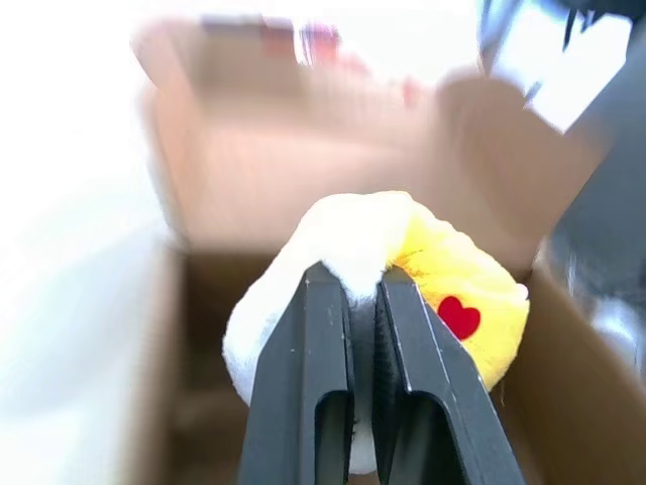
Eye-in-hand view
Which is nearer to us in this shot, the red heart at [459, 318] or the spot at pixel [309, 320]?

The spot at pixel [309, 320]

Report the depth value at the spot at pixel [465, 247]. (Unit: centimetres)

11.1 cm

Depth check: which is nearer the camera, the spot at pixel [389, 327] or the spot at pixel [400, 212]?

The spot at pixel [389, 327]

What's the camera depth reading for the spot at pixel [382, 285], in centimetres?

7.6 cm

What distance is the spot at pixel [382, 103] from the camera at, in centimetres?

33.1 cm

